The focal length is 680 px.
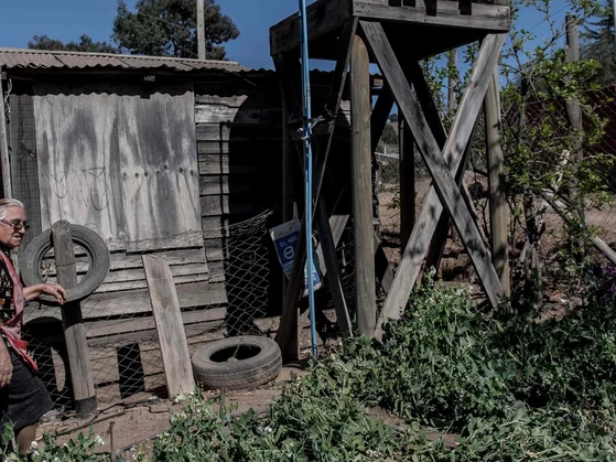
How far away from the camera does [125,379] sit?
6.39 metres

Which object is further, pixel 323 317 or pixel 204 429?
pixel 323 317

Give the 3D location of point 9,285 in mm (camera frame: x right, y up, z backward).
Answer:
(-1767, -320, -3943)

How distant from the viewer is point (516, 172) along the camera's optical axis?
6.03 meters

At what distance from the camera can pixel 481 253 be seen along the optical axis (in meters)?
5.48

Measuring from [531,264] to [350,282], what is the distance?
1.77 meters

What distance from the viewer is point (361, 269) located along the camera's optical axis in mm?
5110

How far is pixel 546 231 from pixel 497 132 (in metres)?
2.20

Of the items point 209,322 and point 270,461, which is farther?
point 209,322

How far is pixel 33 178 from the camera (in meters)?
5.97

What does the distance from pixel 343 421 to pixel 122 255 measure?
3.43 m

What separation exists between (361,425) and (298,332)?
293cm

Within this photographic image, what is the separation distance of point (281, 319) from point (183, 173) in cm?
177

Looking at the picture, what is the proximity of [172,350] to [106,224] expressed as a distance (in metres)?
1.52

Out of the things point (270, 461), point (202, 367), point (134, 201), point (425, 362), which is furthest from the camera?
point (134, 201)

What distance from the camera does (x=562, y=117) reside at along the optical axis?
632 cm

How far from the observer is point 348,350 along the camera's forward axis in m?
4.85

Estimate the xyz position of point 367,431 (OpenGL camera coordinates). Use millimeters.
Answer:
(289, -993, -3489)

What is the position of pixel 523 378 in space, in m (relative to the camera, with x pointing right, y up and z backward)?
(1.27, -0.87, -4.23)

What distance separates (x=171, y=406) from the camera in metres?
5.11

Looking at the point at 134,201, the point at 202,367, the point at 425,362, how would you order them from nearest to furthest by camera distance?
the point at 425,362 < the point at 202,367 < the point at 134,201

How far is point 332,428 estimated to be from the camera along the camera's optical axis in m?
3.49

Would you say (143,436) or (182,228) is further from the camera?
(182,228)
